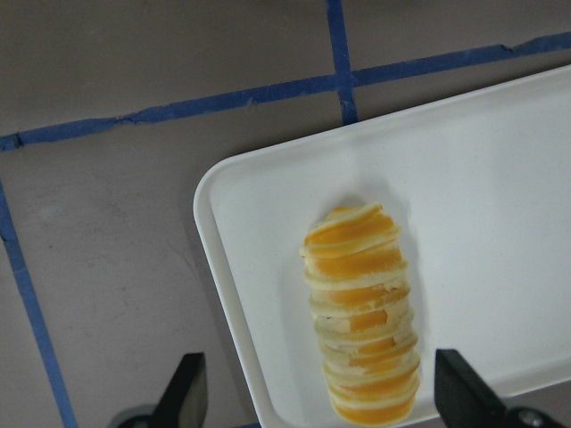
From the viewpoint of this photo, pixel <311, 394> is 30.6 cm away.
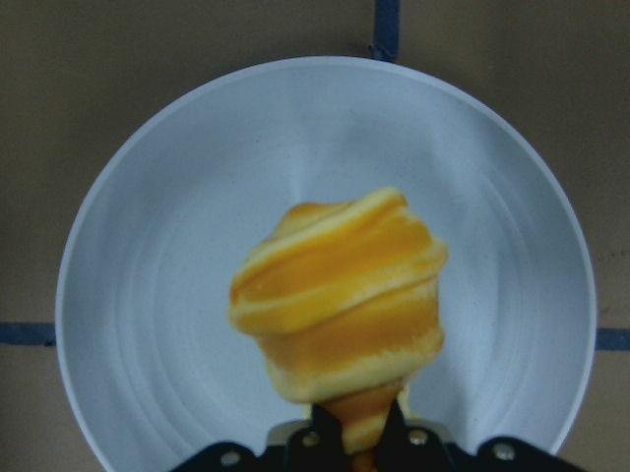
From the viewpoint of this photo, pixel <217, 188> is 18.4 cm away.
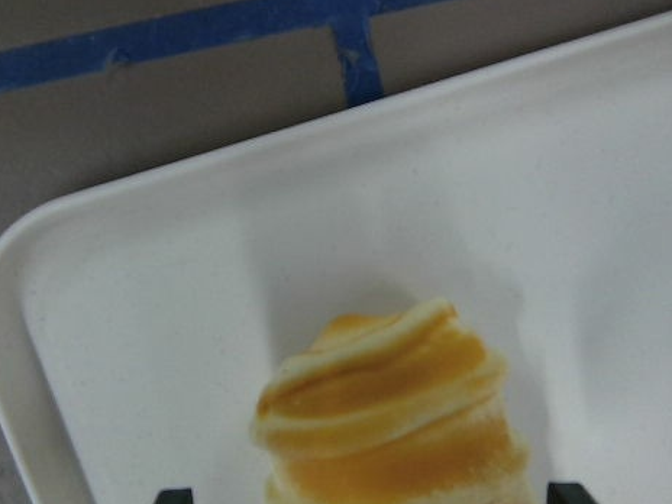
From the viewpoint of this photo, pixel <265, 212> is 17.6 cm away.
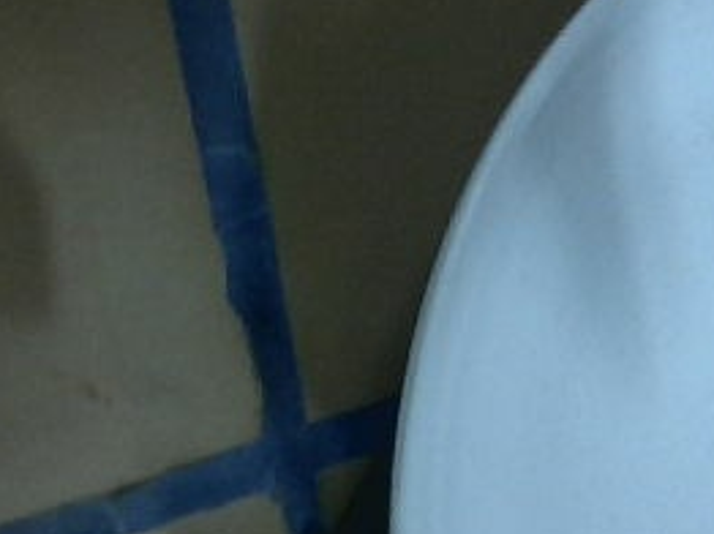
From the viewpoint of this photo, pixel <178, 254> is 21.4 cm away.
